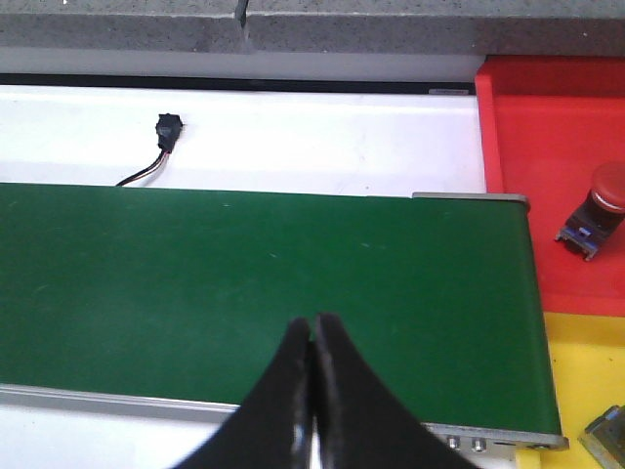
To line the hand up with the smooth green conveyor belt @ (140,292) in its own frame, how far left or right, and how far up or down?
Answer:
115 millimeters left, 82 millimeters down
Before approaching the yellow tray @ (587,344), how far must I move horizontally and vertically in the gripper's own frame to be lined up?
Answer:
188 millimeters right, 125 millimeters down
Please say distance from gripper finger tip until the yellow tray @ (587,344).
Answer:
around 295 millimeters
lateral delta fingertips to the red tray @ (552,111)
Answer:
219 millimeters right
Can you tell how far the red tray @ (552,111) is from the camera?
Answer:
around 449 millimeters
